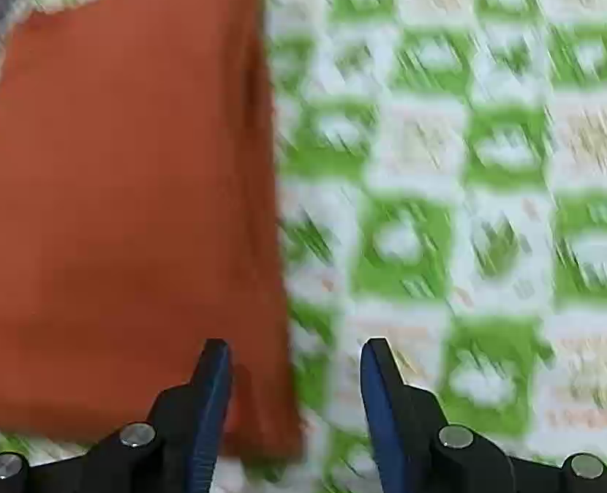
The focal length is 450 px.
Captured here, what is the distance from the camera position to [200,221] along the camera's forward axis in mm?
166

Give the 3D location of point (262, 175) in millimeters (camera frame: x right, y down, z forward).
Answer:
(-18, -30, 190)

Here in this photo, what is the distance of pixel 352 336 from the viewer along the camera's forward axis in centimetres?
17.3

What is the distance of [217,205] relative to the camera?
0.543 ft

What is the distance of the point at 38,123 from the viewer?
0.804 feet

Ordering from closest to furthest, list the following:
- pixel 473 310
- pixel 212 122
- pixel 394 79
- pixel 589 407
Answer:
pixel 589 407
pixel 473 310
pixel 212 122
pixel 394 79

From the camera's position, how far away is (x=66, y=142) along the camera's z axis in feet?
0.729

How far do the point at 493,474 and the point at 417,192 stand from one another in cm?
13.4

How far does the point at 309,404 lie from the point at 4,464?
0.124 meters

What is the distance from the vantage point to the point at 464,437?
0.246 ft

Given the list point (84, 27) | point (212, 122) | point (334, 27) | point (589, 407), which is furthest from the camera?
point (84, 27)

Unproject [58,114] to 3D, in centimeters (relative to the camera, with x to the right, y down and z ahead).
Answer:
(-14.9, -8.0, 23.7)

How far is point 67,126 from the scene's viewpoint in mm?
228

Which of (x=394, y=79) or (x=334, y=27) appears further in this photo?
(x=334, y=27)

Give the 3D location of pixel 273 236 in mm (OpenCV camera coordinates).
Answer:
(-12, -4, 184)

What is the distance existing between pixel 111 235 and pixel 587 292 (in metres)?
0.191

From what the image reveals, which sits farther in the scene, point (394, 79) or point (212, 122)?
point (394, 79)

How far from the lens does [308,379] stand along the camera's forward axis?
174 millimetres

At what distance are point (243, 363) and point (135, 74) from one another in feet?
0.540

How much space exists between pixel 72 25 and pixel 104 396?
273 millimetres

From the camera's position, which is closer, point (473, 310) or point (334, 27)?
point (473, 310)

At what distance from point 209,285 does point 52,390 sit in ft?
0.348

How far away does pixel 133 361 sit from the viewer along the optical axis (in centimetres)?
17.1
